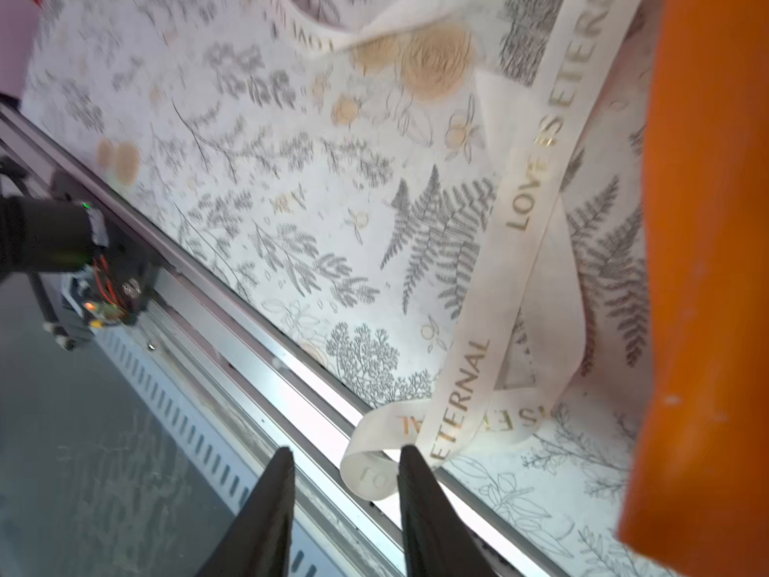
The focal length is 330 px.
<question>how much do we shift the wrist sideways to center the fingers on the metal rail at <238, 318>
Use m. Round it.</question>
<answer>0.08 left</answer>
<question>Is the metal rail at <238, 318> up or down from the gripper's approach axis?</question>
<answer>down</answer>
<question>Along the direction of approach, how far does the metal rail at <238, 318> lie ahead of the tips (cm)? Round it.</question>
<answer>15</answer>
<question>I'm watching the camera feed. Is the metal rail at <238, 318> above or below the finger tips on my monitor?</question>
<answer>above</answer>
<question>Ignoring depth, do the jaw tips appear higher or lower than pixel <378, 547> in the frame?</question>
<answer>higher</answer>
